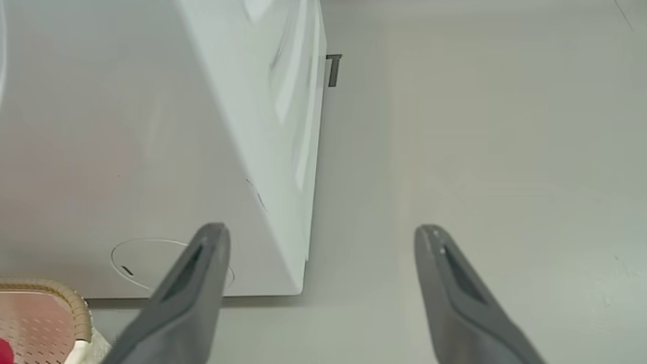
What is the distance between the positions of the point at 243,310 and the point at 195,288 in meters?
0.401

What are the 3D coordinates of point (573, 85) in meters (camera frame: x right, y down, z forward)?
(0.319, -0.124, 0.618)

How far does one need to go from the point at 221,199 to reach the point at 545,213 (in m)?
0.345

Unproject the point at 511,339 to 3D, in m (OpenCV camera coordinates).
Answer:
(0.030, 0.025, 0.075)

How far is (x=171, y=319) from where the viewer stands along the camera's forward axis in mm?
76

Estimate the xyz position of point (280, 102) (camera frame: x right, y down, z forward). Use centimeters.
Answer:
(-3.7, -6.7, 40.0)

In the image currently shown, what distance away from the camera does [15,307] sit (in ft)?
1.212

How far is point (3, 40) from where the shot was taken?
0.232m

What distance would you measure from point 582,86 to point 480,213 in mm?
250

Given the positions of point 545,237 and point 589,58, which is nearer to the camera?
point 545,237

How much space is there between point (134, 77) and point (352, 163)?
357mm

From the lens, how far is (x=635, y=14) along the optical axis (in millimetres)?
698

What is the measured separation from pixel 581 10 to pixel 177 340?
81.5cm

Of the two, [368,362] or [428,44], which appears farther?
[428,44]

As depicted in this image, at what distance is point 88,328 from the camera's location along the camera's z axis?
0.312m

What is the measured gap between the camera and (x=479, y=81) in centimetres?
64.4

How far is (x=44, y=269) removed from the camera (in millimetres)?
417

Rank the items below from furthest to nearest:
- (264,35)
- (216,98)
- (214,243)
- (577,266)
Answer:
(577,266) → (264,35) → (216,98) → (214,243)

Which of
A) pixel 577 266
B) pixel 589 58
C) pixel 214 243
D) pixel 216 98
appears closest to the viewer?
pixel 214 243

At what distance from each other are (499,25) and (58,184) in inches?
25.38

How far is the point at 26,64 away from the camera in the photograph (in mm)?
241

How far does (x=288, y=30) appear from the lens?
442 mm
